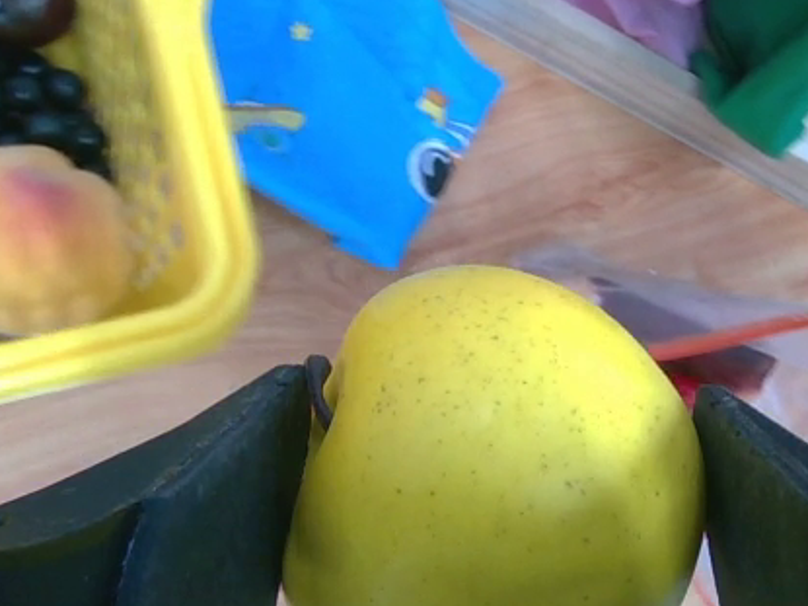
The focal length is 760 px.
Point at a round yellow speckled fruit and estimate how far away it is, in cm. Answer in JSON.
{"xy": [499, 515], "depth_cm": 10.9}
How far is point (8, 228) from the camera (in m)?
0.285
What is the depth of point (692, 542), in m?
0.124
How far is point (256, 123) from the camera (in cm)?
41.8
